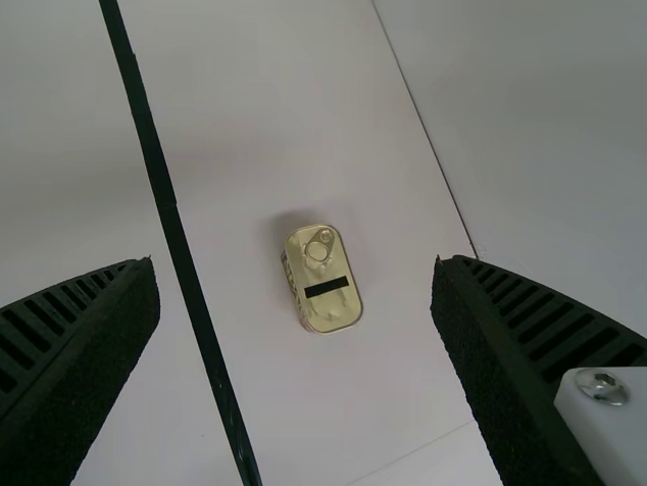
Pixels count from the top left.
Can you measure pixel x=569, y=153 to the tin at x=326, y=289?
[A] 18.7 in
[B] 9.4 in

B

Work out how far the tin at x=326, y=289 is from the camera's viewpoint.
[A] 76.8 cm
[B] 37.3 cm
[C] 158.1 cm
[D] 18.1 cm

B

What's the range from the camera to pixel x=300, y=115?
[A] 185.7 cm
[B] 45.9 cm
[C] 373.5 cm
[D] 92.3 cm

B

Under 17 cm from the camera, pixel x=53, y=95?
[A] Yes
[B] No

B

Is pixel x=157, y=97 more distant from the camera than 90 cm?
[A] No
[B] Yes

A

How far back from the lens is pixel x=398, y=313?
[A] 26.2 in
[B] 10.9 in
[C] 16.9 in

C

